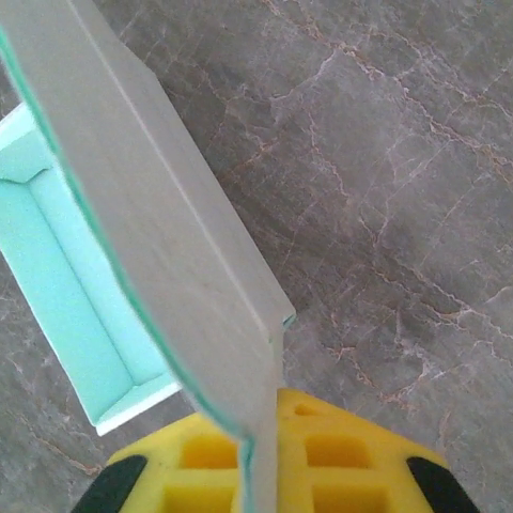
1. depth from camera for the tray seen at column 48, row 268
[inches] Format: JSON
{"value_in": 8.8}
2. L/R offset to the tray seen at column 48, row 268 from the tips (inches)? Format: JSON Use signs: + is right.
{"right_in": -4.8}
